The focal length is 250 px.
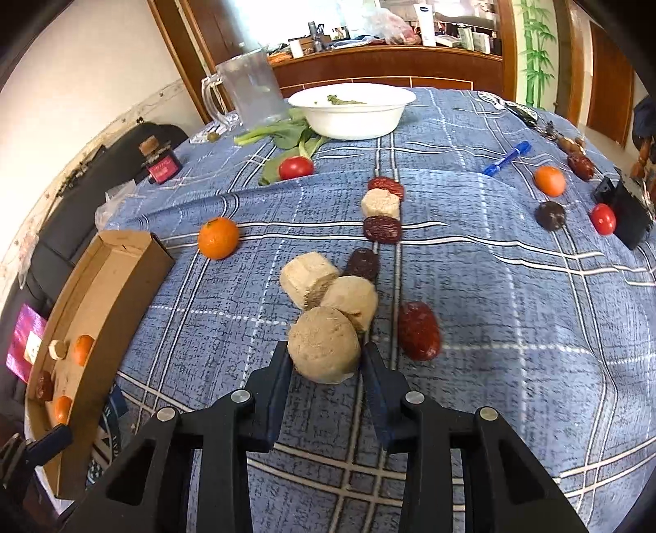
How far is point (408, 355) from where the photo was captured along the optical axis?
0.117 meters

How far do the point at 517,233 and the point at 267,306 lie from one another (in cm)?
18.5

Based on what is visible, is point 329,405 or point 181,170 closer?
point 329,405

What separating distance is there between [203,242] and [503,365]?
0.218 metres

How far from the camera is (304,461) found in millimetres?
102

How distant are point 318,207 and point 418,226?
0.276 ft

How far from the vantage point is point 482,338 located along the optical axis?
114mm

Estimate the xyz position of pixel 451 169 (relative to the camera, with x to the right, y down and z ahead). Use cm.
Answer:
(11.5, -10.3, 19.0)

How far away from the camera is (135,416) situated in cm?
13.0

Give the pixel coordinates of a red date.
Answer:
(418, 330)

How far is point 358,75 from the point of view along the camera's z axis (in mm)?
616

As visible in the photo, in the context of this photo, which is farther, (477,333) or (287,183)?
(287,183)

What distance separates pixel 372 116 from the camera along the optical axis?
0.713 feet

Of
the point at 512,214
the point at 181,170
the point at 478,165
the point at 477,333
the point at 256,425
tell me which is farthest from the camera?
the point at 181,170

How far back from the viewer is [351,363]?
0.352ft

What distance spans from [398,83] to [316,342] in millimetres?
856

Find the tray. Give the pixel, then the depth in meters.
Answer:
[123,263], 0.246 meters

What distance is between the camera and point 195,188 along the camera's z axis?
293 mm

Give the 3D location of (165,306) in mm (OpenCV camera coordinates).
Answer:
(-135, 20, 183)
